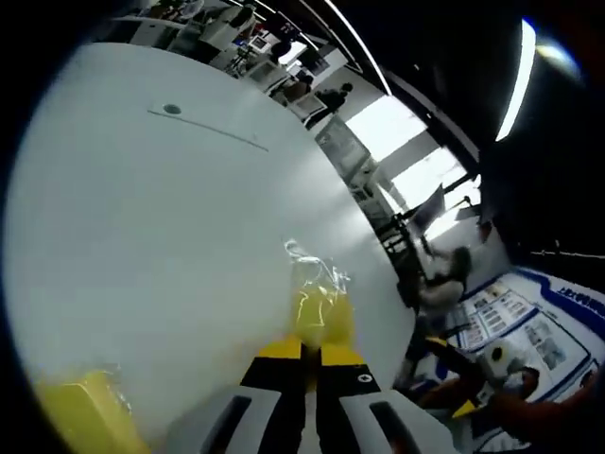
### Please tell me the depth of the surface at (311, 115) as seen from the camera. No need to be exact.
2.4 m.

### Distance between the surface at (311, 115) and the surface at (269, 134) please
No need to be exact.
2.4 m.

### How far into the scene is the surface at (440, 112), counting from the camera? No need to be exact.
2.6 m.

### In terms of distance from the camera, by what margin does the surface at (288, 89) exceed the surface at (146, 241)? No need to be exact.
2.1 m.

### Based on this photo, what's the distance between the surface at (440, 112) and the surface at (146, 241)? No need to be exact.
4.3 m.

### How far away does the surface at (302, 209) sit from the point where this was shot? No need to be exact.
0.4 m.

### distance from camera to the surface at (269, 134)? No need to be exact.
0.5 m.

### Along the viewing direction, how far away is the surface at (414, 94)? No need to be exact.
2.8 m.

